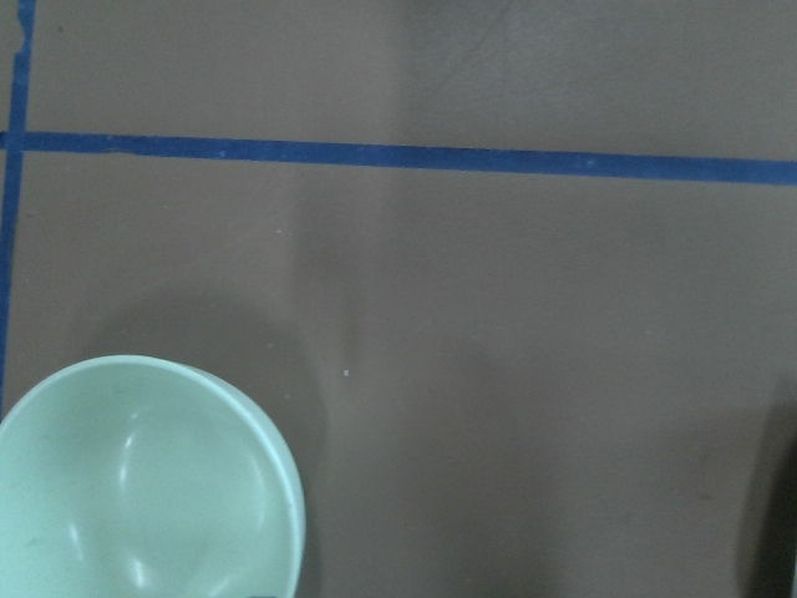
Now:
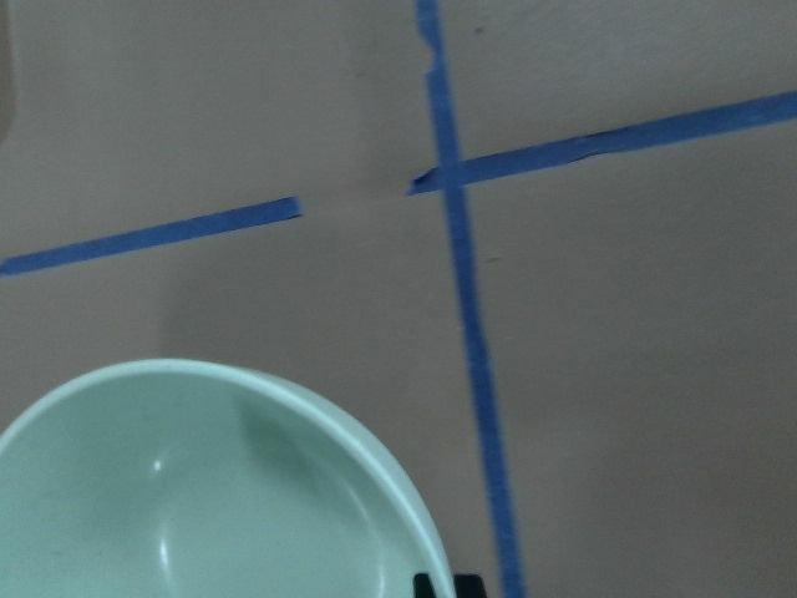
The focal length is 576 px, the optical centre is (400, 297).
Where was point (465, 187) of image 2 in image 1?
[23, 152]
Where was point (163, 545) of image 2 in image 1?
out of view
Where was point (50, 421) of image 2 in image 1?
out of view
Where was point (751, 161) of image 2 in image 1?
[213, 185]
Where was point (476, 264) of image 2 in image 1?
[17, 216]
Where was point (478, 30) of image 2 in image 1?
[60, 29]
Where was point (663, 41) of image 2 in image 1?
[178, 78]
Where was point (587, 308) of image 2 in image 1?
[85, 269]
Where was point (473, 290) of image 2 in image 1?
[11, 237]
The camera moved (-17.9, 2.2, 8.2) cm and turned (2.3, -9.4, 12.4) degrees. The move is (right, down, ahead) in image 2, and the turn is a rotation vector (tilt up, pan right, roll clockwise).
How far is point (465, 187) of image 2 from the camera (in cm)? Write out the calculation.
Match in image 1: (23, 152)
Lens distortion: small
Corrected for the turn = (23, 152) rotated by (-2.3, 9.4, -12.4) degrees = (130, 254)
Disparity in x = 130 - 465 = -335 px
Pixels from centre = 130 - 400 = -270 px
Depth = (focal length · move right - pixels from centre · move ahead) / disparity = (576 · (-17.9) - (-270) · 8.2) / (-335) = (-10310.4 - (-2214)) / (-335) = -8096.4 / (-335) = 24.2 cm
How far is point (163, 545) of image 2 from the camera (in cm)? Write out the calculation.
Match in image 1: out of view, so can't triangulate
Depth by eye ≈ 20.1 cm
